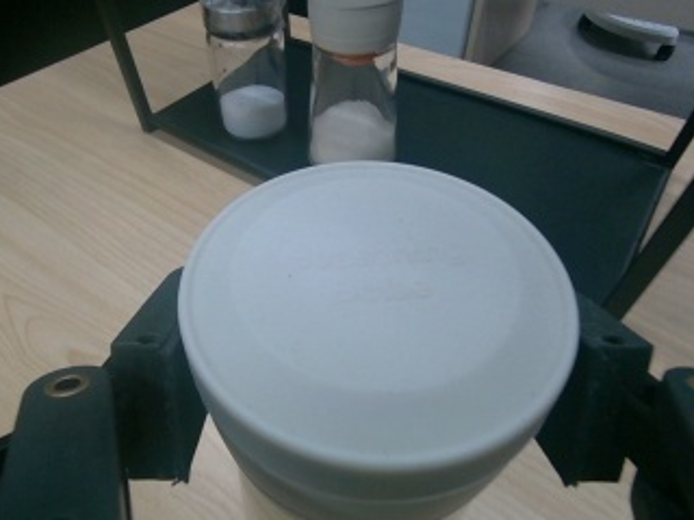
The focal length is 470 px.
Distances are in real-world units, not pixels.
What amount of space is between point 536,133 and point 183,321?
445mm

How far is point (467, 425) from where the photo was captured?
0.206ft

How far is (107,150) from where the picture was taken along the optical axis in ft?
1.524

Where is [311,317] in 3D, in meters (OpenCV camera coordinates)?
(-0.006, 0.009, 0.073)

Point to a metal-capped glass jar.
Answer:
(248, 68)

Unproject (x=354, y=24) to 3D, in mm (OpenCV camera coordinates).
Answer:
(4, -135, 270)

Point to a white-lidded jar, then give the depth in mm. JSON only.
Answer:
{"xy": [354, 83], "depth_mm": 302}

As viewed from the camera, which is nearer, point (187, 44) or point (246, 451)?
point (246, 451)

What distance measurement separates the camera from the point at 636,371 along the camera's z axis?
75 millimetres

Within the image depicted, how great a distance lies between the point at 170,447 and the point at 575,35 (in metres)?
2.522

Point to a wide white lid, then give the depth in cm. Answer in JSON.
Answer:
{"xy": [378, 315], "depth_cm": 7.4}

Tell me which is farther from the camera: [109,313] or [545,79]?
[545,79]

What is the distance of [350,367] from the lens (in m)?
0.068

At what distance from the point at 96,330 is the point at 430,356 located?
0.306 m

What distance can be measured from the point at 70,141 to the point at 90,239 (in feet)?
0.560

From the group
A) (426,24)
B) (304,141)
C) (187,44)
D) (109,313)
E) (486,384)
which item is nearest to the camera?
(486,384)

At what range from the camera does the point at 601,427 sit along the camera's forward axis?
0.077 metres

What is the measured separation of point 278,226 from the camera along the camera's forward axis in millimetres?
86

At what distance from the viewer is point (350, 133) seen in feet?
1.077

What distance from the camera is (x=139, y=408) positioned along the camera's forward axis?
7.2 cm
